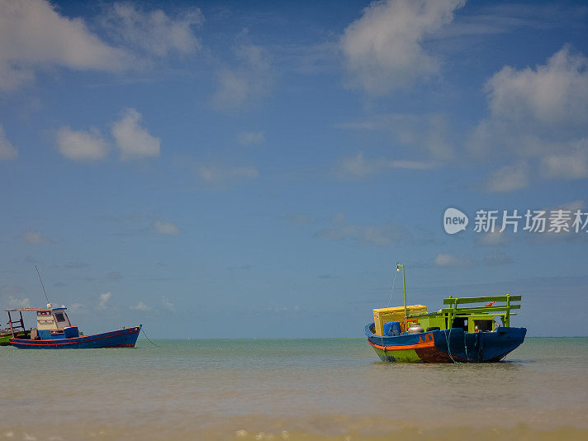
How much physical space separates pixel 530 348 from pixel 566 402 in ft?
192

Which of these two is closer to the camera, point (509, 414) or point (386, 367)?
point (509, 414)

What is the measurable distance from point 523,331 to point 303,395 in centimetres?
1607

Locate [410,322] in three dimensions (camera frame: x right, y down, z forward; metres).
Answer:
(6.40, 5.63, 33.13)

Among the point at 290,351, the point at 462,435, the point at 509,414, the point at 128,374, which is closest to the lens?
the point at 462,435

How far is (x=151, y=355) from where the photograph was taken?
2142 inches

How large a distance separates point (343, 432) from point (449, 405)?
4494 mm

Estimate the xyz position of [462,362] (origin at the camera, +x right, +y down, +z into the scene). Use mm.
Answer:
(8619, 7277, 30634)

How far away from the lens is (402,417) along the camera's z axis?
14.6 meters

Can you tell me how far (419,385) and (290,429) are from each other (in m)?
9.31

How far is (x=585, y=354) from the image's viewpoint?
5361 cm

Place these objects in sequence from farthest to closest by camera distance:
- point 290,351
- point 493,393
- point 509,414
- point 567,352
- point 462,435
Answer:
point 290,351 > point 567,352 > point 493,393 > point 509,414 > point 462,435

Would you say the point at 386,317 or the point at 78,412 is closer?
the point at 78,412

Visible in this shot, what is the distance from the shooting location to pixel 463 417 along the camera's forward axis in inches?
564

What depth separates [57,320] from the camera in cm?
6382

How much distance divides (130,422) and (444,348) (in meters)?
18.8

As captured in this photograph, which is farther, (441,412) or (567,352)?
(567,352)

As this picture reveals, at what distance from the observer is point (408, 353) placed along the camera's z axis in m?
31.4

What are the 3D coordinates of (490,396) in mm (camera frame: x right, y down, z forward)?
(5864, 5275, 17943)

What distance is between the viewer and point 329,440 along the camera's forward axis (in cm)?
1228

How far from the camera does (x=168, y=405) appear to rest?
17.6 metres

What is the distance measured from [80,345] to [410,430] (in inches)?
2206

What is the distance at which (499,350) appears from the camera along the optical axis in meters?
30.8
